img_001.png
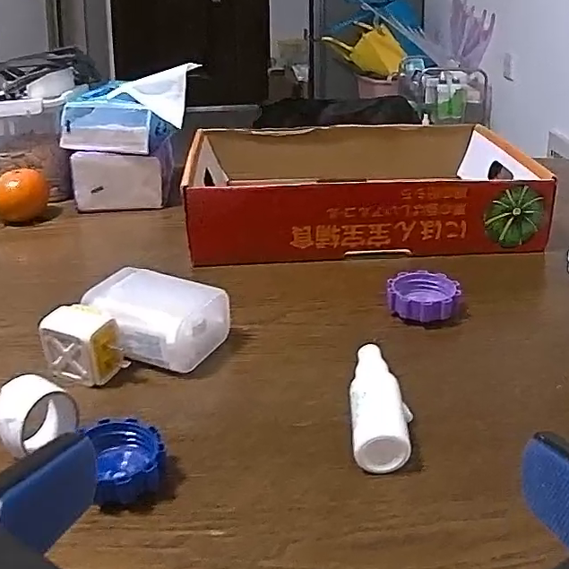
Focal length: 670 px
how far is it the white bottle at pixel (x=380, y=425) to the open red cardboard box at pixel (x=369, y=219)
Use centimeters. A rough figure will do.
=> 26 cm.
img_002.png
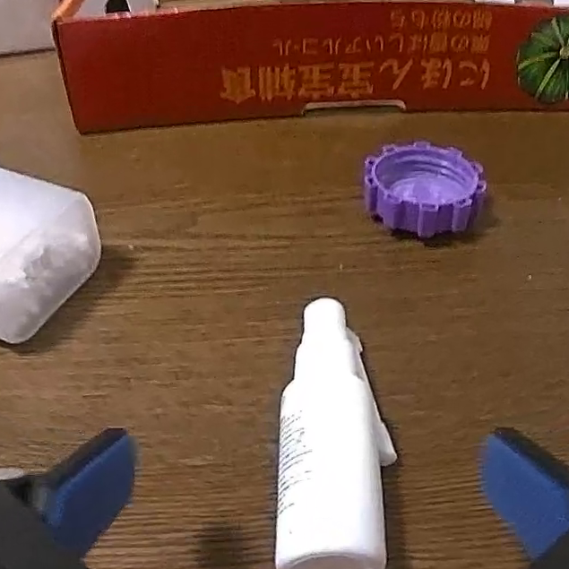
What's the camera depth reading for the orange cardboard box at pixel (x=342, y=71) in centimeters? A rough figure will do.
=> 36 cm.
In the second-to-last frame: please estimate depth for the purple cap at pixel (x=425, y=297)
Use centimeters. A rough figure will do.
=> 49 cm.
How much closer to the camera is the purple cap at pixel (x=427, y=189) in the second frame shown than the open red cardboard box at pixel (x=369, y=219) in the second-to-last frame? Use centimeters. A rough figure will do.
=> 27 cm.
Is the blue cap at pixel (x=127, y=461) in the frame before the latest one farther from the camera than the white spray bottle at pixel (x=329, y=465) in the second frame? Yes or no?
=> Yes.
